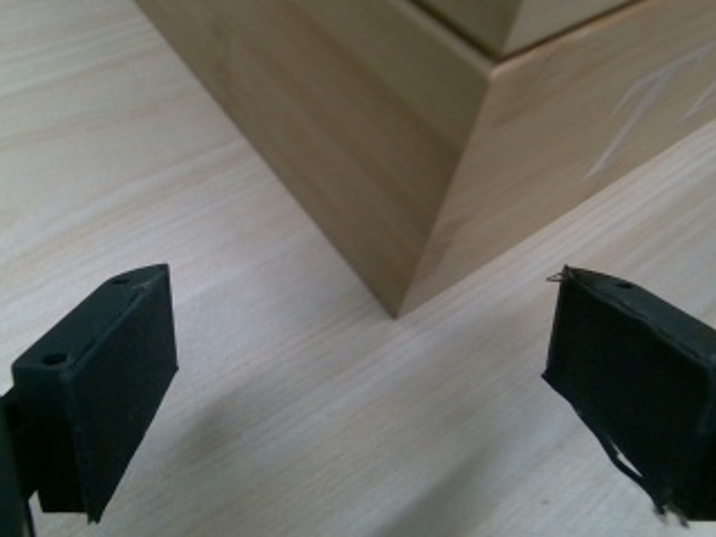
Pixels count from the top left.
The range from the camera to the box seen at column 406, row 166 is 9 cm.
In the real scene, the box seen at column 406, row 166 and the spot at column 27, row 151 are separated by 13 cm, point to point.
Between the spot at column 585, row 99 and the spot at column 27, row 151, the greater distance from the camera belongs to the spot at column 27, row 151.
Relative to the camera, the spot at column 667, row 247 is deeper than the spot at column 253, row 345 by 3 cm.
